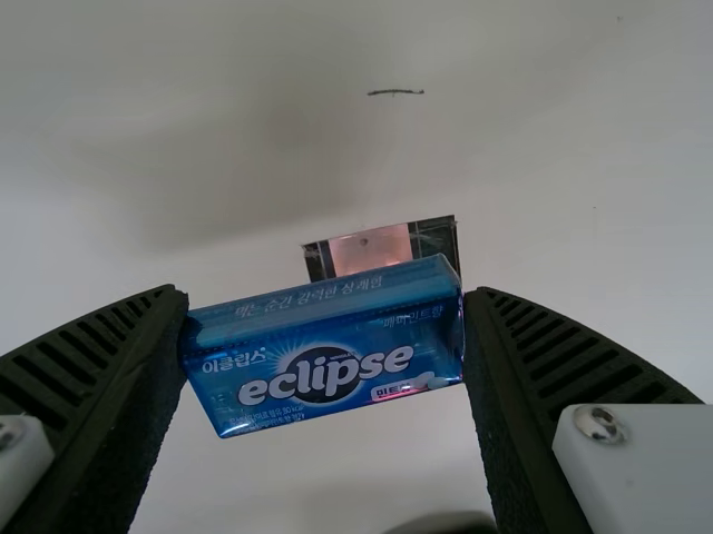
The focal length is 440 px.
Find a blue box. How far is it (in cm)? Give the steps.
Location: (342, 344)
Endpoints: (188, 378), (461, 317)
Apparent span = √((461 − 188)² + (378 − 317)²) = 280 px
Physical span ≈ 7.3 cm
Distance = focal length × physical span ÷ apparent span = 440 × 7.3 ÷ 280 = 11.5 cm
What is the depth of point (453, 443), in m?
0.237
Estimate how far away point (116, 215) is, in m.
0.174
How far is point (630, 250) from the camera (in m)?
0.206
